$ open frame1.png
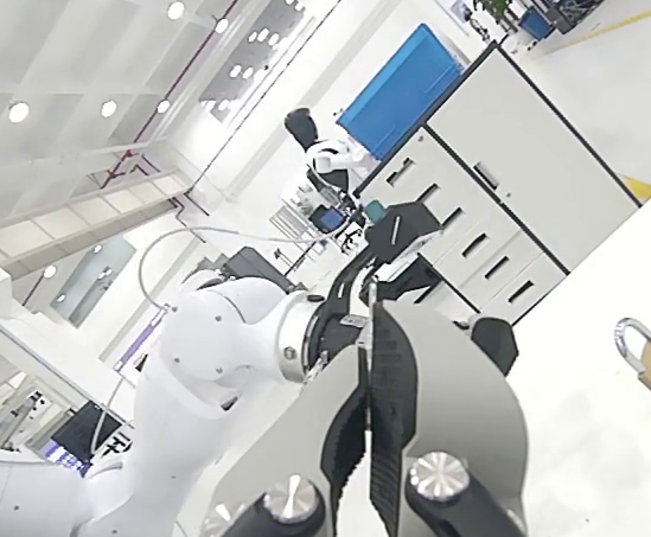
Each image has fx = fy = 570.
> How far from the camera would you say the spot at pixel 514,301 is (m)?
2.37 m.
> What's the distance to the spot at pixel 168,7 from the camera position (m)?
6.07 m.
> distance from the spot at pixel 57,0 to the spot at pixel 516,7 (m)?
4.50 m.
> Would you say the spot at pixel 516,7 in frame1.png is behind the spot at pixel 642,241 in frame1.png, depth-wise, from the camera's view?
Yes.
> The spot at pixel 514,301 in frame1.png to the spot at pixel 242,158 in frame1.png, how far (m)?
4.70 m.
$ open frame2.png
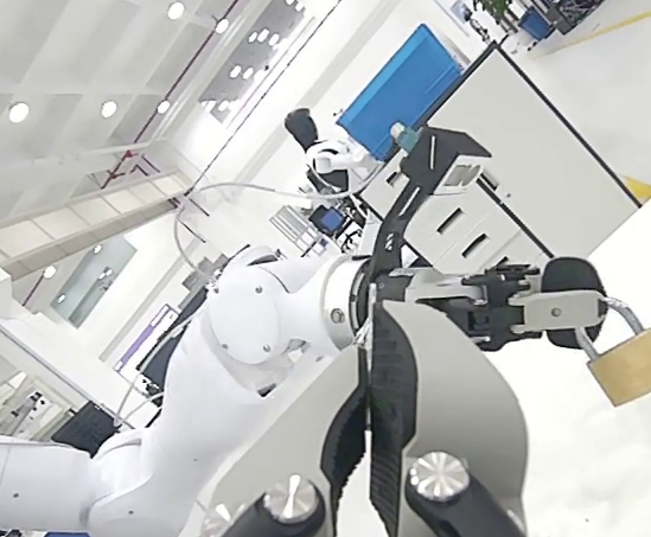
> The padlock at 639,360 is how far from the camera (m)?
0.35 m.
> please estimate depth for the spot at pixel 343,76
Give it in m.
6.55 m.
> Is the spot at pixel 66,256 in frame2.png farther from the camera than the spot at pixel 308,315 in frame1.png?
Yes.
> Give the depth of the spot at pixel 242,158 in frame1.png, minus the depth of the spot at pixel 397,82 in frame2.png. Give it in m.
4.10 m.
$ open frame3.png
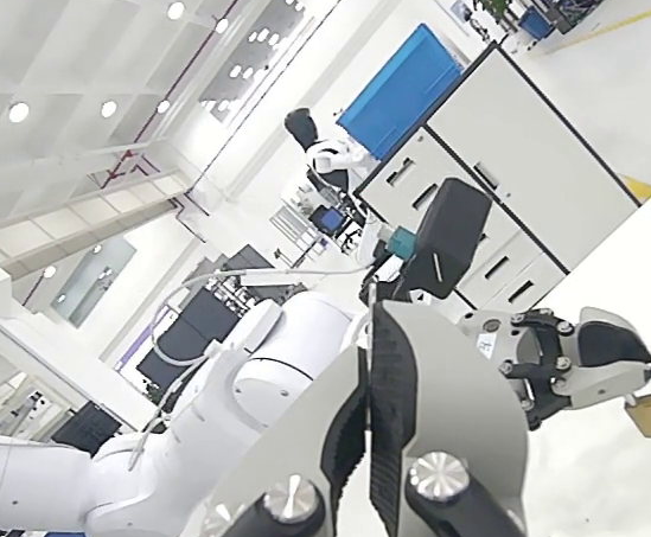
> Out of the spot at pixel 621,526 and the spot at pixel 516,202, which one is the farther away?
The spot at pixel 516,202.
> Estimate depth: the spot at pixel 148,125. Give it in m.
6.78 m.
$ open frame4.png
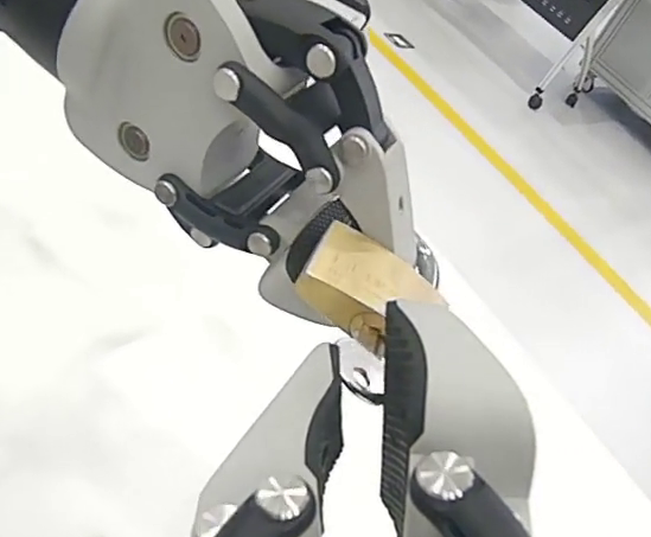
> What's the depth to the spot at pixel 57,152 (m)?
0.46 m.
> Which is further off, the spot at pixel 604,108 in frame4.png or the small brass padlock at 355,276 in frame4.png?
The spot at pixel 604,108 in frame4.png.
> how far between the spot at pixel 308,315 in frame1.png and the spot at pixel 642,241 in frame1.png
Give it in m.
0.39 m.
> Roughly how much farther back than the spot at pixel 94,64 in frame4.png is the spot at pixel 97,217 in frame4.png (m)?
0.24 m.
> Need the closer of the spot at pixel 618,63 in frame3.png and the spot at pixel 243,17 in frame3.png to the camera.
The spot at pixel 618,63 in frame3.png.
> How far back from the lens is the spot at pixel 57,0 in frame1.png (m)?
4.76 m.
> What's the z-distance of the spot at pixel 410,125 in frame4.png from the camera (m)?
2.32 m.
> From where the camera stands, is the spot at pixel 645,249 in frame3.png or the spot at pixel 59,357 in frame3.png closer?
The spot at pixel 645,249 in frame3.png.
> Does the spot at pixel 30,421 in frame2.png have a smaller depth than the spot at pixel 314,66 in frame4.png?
No.
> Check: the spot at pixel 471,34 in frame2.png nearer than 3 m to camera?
No.
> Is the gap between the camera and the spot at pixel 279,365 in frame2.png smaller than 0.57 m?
Yes.
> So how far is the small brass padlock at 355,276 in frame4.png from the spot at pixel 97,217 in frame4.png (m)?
0.31 m.
